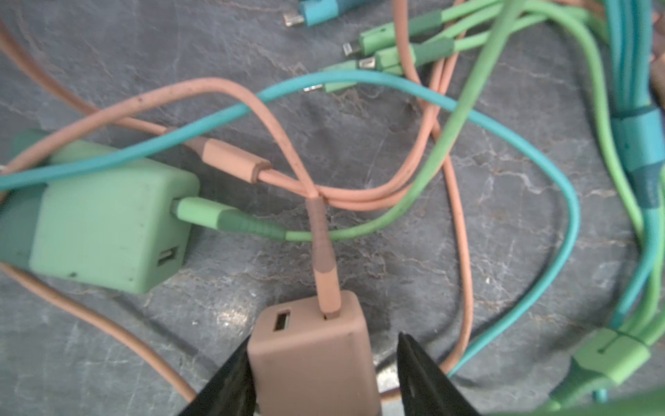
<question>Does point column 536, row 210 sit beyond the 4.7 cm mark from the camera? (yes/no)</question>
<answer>Yes.</answer>
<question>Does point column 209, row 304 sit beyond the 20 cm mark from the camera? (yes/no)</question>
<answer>No.</answer>
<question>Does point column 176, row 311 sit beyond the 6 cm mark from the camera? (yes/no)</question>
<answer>Yes.</answer>
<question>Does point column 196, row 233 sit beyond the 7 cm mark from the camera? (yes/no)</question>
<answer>Yes.</answer>
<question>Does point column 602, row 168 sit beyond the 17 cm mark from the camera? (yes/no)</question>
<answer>No.</answer>
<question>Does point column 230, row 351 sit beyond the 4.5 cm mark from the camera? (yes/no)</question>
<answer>Yes.</answer>
